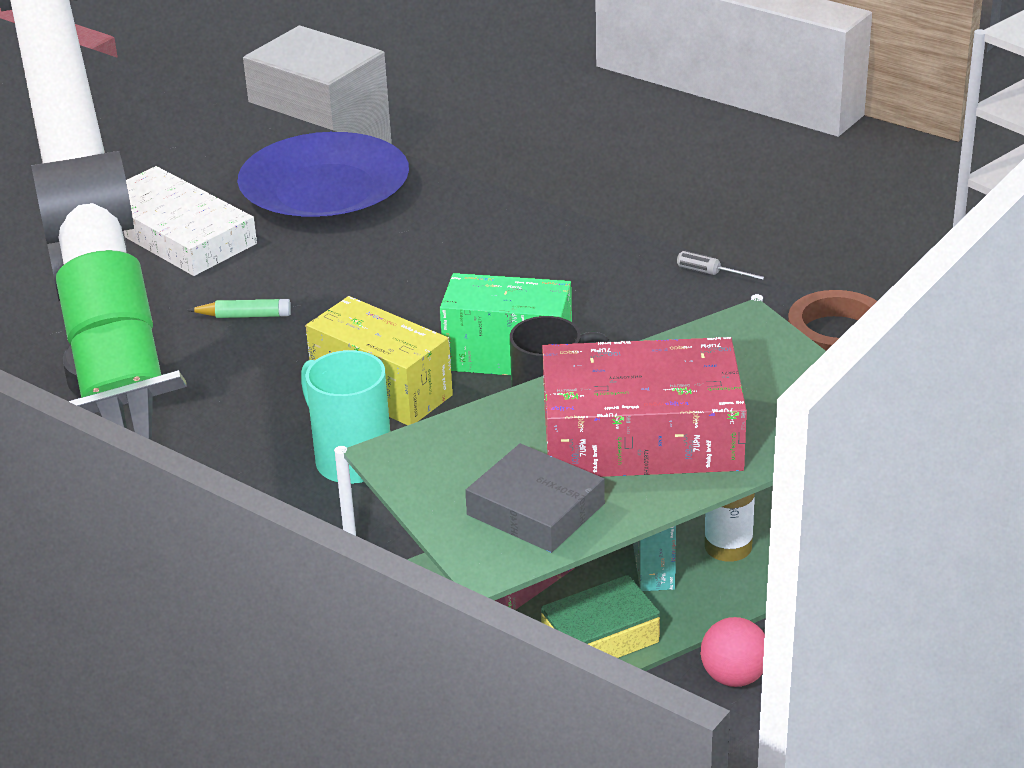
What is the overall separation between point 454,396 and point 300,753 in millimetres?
586

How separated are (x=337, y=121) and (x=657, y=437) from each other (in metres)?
2.509

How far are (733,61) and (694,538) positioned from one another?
8.807ft

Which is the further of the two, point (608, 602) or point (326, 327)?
point (326, 327)

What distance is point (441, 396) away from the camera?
6.445 ft

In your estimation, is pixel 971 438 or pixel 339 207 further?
pixel 339 207

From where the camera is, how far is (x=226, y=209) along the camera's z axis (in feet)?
7.303

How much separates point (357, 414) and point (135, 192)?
582 mm

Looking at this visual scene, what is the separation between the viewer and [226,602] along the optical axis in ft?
4.664

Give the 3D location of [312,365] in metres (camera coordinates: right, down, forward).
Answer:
(-0.188, -0.017, 1.853)

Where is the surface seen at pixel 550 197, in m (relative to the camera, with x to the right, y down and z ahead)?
(0.080, -0.386, 4.076)

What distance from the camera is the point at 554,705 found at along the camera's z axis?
1242 mm

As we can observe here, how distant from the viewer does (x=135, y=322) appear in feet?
5.280

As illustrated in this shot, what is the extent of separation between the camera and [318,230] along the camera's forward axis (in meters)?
2.252

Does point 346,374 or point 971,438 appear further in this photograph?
point 346,374

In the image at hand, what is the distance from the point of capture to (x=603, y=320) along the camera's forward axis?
6.830 feet

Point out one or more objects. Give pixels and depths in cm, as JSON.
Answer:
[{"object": "box", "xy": [645, 406], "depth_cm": 159.3}]

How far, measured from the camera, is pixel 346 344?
6.363 feet
